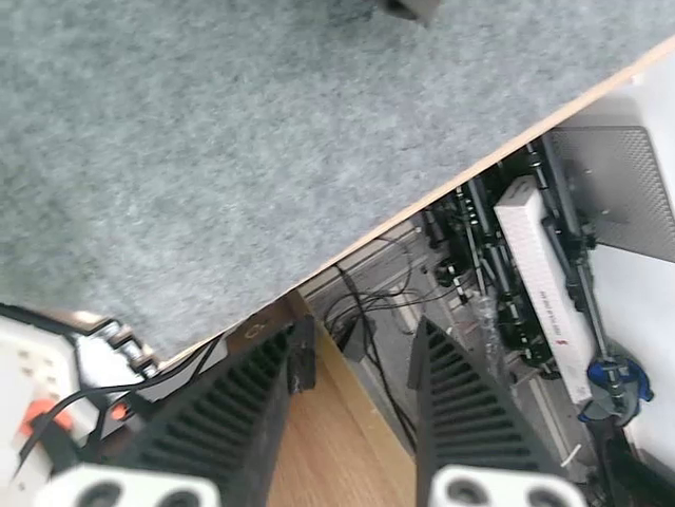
range to the point at (396, 76): 26 centimetres.
greater camera distance (the point at (518, 185), the point at (569, 419)): The point at (569, 419).
the point at (616, 339) vs the point at (655, 41) nearer camera: The point at (655, 41).
lens-to-point at (312, 289) distance: 118 centimetres.
direct distance the point at (396, 76)–the point at (655, 41): 19 centimetres.
the point at (88, 259) ↔ the point at (616, 339) distance: 145 centimetres.
the point at (88, 259) distance to camera: 23 centimetres.
